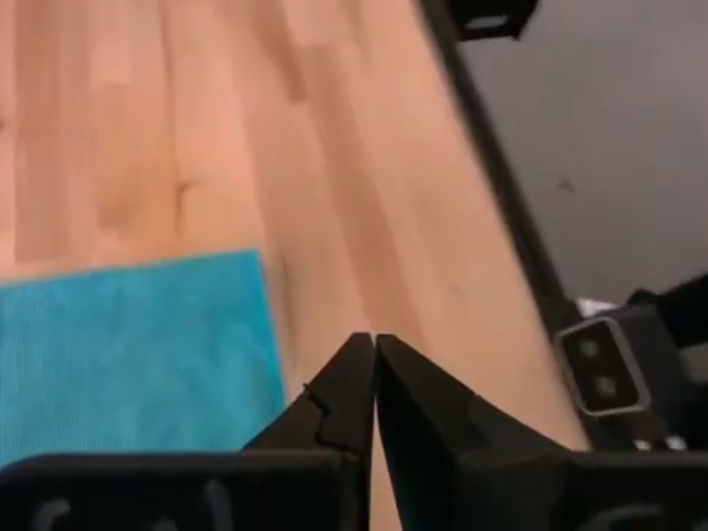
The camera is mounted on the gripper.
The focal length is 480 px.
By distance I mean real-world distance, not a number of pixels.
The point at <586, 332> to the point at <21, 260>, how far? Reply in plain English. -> I'd say 0.289 metres.
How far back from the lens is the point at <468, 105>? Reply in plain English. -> Estimated at 0.317 metres.
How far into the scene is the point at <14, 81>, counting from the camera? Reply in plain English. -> Approximately 0.282 metres.
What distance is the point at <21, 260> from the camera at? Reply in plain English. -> Its depth is about 0.242 metres.
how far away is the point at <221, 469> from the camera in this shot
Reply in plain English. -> Approximately 0.034 metres.
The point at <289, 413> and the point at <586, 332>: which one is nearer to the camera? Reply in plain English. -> The point at <289, 413> is nearer.
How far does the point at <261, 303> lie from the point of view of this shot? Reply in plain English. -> Approximately 0.250 metres.
